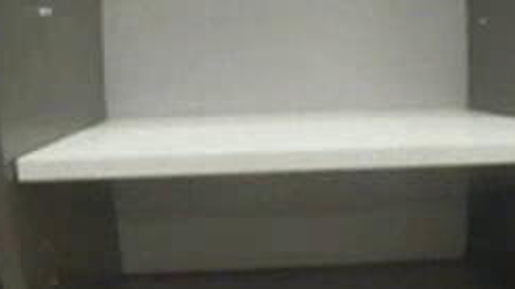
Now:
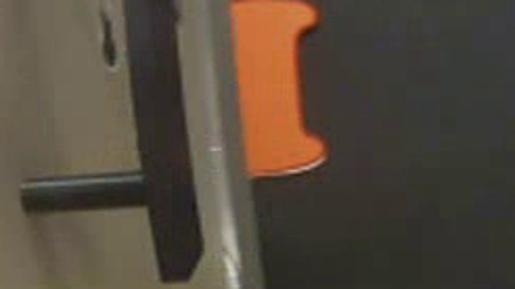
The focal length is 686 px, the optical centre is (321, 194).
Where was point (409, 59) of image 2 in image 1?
out of view
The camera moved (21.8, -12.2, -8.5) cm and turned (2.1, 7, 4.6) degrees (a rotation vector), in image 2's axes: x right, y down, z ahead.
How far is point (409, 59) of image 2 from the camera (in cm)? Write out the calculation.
In image 1: out of view, so can't triangulate
Estimated depth ≈ 103.7 cm
